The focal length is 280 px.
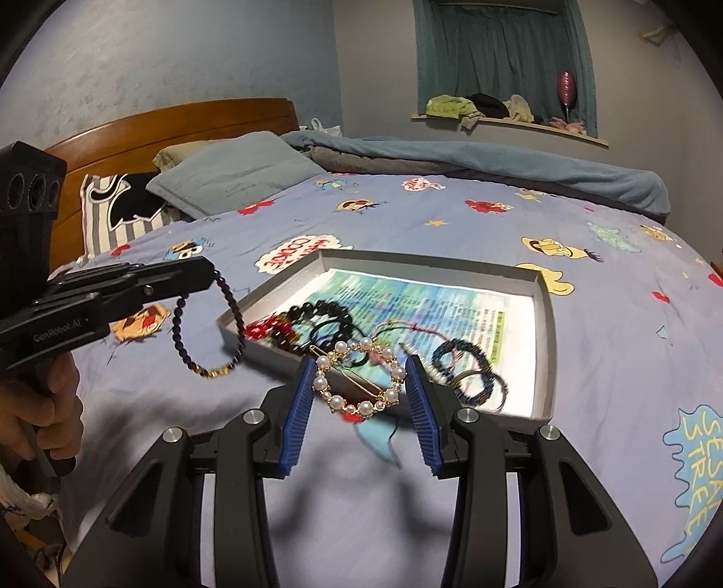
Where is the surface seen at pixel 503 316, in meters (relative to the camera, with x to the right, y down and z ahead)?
(0.147, 0.019, 0.253)

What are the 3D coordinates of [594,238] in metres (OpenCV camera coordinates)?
(0.500, -0.125, 0.420)

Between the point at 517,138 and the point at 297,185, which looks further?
the point at 517,138

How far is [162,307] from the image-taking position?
1.127ft

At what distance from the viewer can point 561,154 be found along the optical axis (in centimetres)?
147.3

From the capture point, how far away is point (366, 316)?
0.290 metres

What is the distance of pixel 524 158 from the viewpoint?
835 mm

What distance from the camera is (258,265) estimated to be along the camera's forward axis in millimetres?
429

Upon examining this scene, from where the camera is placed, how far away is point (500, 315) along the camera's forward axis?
0.838 feet

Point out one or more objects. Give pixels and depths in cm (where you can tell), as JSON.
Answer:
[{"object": "round pearl hair clip", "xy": [357, 385]}, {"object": "blue cartoon-print bedspread", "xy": [452, 217], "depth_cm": 57.2}, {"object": "grey tray", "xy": [544, 316], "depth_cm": 20.9}, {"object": "grey pillow", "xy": [235, 172], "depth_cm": 88.1}]

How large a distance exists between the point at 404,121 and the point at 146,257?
2165mm

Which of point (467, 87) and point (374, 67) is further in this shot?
point (467, 87)

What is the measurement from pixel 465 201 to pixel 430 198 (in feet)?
0.313

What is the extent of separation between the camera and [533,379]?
0.180 metres

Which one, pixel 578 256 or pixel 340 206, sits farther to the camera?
pixel 340 206

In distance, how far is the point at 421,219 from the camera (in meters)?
0.567

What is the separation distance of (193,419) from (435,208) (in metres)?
0.636

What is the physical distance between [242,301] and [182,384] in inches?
4.43
